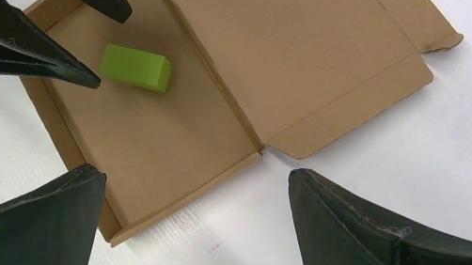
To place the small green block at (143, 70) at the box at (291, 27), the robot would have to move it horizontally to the right in the image.
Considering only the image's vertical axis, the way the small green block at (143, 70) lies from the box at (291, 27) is down.
